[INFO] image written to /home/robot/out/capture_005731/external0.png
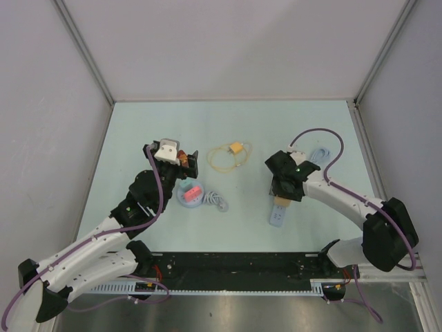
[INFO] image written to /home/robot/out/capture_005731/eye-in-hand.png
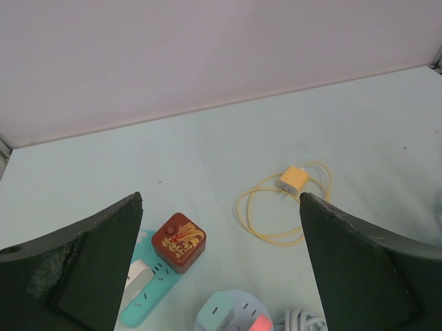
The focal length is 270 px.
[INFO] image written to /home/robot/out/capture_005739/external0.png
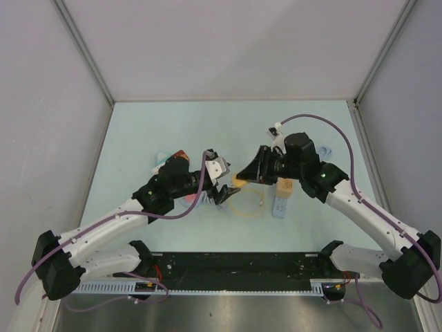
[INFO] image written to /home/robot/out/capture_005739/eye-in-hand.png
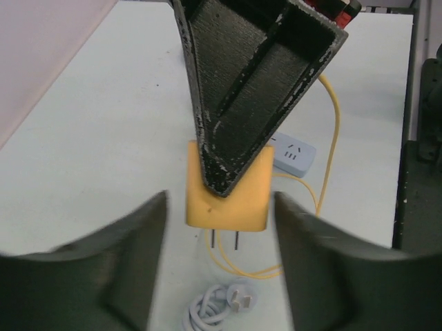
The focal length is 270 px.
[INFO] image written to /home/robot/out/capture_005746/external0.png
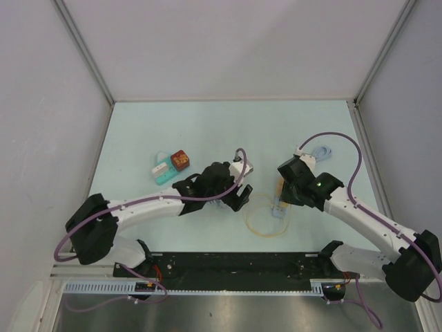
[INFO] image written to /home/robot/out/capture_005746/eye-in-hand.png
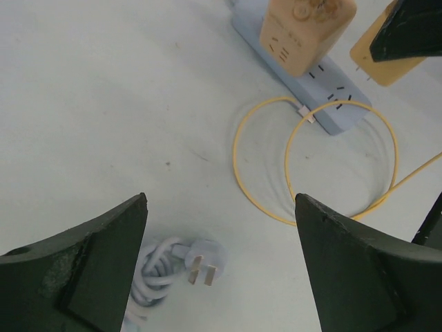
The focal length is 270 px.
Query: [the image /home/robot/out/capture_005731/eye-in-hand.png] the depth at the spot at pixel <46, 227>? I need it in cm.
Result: roughly 48.2cm
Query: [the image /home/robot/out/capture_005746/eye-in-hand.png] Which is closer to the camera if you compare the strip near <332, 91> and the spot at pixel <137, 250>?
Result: the spot at pixel <137, 250>
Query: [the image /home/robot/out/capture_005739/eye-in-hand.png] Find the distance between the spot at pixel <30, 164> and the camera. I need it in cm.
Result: roughly 50.4cm
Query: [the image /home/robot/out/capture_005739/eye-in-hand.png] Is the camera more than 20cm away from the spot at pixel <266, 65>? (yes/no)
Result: no
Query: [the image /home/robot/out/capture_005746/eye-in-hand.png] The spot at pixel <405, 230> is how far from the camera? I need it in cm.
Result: roughly 27.5cm
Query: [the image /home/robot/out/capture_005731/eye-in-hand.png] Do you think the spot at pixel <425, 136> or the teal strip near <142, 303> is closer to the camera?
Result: the teal strip near <142, 303>
